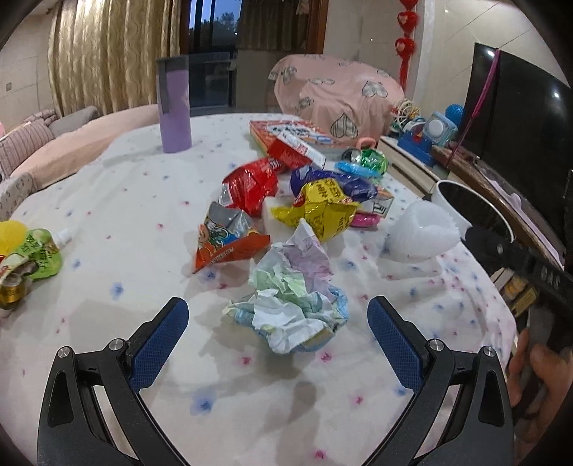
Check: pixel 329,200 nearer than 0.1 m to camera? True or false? False.
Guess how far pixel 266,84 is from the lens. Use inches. Around 115.0 in.
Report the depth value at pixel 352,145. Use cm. About 144.7 cm from the camera.
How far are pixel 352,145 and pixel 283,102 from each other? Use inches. ~28.6 in
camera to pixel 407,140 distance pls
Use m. I'd estimate 1.128 m.
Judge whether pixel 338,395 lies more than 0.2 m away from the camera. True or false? False.
